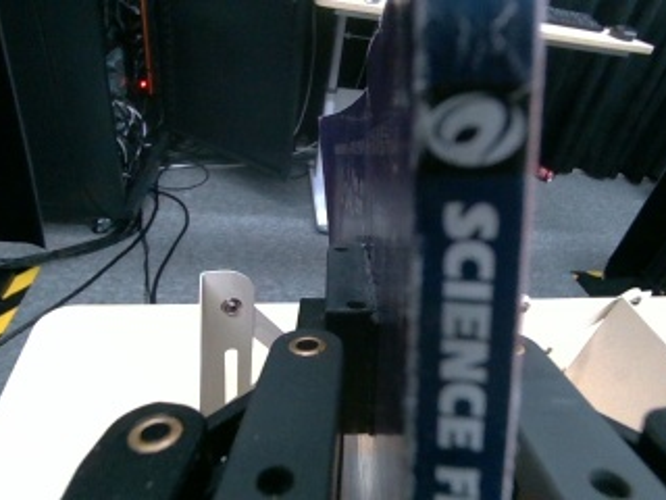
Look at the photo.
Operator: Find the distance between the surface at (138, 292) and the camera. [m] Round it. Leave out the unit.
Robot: 1.2
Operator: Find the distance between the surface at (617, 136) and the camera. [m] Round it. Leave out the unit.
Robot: 2.3
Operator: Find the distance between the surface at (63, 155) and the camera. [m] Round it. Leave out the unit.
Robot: 1.3
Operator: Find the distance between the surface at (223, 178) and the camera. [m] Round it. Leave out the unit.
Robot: 1.8
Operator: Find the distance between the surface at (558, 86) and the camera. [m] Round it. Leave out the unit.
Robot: 2.1
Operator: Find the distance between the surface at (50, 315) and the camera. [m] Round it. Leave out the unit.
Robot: 0.4
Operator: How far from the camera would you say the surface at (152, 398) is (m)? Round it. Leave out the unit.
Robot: 0.3
